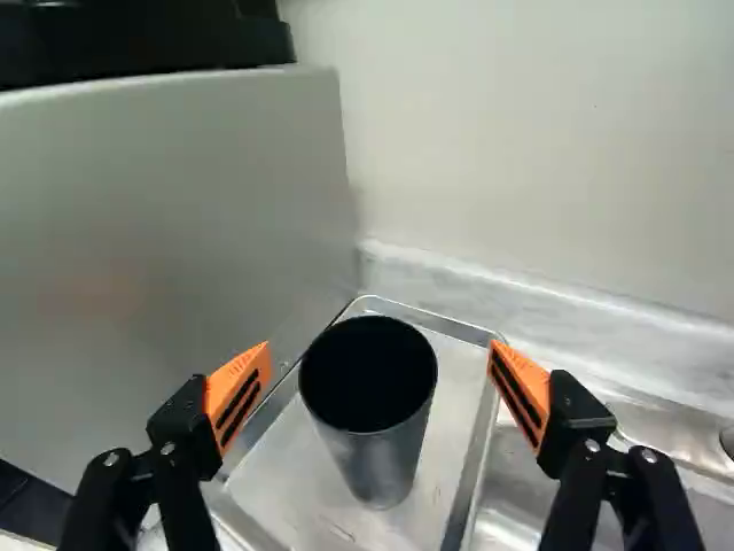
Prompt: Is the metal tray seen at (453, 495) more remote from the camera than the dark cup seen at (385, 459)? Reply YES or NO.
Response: YES

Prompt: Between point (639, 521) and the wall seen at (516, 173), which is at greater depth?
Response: the wall seen at (516, 173)

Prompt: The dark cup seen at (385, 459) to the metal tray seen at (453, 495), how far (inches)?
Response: 5.5 in

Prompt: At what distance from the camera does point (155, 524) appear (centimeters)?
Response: 24.1 cm

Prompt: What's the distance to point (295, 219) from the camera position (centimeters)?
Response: 27.7 cm

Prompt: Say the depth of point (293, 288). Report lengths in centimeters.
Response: 30.4 cm

